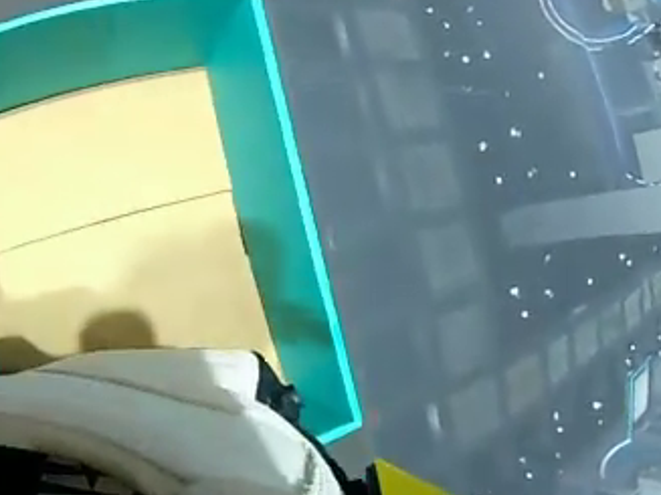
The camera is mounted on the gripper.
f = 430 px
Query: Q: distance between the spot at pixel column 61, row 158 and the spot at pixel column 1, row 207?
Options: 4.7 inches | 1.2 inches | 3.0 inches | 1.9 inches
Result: 3.0 inches
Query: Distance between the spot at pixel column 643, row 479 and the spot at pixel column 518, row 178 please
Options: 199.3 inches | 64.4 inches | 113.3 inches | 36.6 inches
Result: 36.6 inches
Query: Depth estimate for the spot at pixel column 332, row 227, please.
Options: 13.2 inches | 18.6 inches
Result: 18.6 inches
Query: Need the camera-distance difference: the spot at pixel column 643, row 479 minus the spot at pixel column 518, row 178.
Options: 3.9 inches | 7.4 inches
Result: 7.4 inches
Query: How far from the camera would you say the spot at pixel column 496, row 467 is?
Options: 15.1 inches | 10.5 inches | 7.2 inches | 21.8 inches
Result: 21.8 inches
